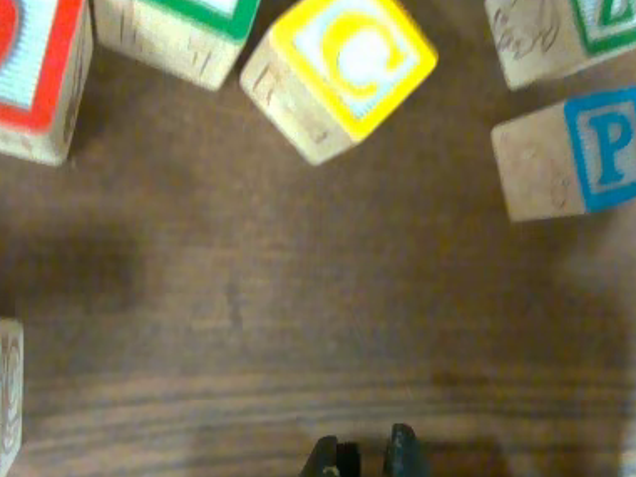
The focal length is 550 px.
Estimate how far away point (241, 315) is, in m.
0.142
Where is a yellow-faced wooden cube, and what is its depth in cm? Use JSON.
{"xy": [343, 57], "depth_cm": 12.0}
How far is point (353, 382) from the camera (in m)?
0.154
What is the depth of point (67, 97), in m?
0.108
